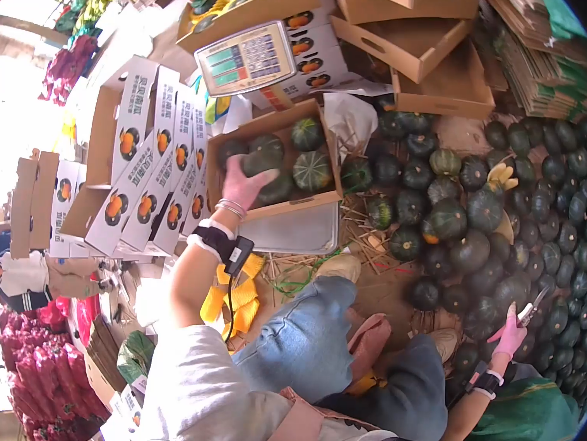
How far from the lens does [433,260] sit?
1.746 ft

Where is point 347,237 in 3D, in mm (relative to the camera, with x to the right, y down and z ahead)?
(156, 47, 667)

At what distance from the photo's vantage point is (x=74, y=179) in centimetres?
54.5

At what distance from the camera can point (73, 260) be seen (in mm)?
794

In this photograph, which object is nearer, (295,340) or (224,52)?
(295,340)

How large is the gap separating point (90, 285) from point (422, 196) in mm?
1574

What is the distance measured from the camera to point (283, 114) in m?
0.570

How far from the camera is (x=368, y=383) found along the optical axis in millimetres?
565

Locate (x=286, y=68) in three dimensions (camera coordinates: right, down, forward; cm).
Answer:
(-0.8, -31.4, 42.0)

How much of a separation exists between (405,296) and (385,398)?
14.93 inches

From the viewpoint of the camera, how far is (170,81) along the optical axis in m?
0.534

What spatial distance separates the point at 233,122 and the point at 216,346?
2.582ft

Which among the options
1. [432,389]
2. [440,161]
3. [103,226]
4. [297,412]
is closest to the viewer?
[297,412]

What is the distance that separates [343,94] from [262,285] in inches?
24.39

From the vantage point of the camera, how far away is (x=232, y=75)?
456 millimetres

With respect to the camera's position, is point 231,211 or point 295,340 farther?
point 231,211

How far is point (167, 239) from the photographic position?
1.910ft

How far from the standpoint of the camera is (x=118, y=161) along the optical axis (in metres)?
0.425

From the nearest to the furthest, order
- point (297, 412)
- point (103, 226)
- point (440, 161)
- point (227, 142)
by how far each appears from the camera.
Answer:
point (297, 412)
point (103, 226)
point (440, 161)
point (227, 142)

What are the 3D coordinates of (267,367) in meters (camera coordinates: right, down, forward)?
(-0.028, 0.177, 0.245)

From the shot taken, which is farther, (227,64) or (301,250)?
(301,250)

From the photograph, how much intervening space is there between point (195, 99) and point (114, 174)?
411mm

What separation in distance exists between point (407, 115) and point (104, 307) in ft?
6.014
